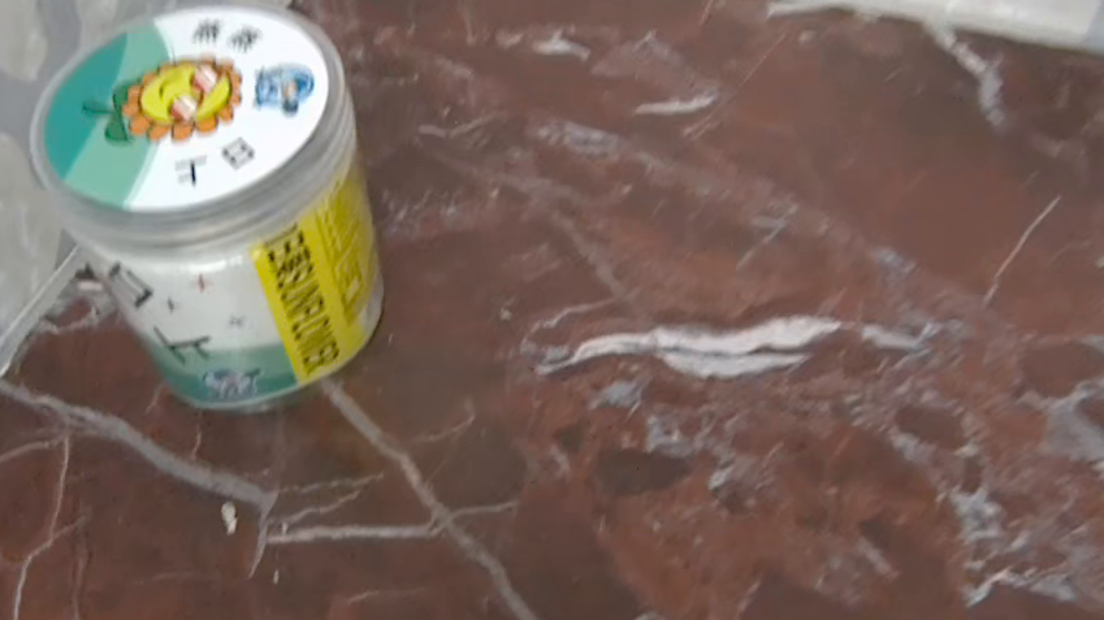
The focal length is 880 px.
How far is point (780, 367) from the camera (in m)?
0.279
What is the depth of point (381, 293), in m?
0.295
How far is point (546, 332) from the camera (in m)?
0.291
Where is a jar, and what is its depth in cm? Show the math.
Position in the image: (204, 204)
Edge pixels: (93, 270), (355, 135)
Apparent span = sqrt((355 - 93)^2 + (270 - 135)^2) = 295 px
Physical span ≈ 7.6 cm
Distance from the camera = focal length * physical span / apparent span = 880 * 7.6 / 295 = 22.7 cm
